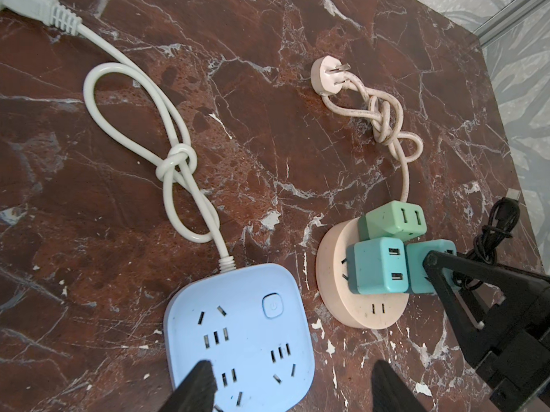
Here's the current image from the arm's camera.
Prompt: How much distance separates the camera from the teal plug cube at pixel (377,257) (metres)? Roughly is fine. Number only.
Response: 0.22

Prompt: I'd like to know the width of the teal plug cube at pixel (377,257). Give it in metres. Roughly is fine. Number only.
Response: 0.05

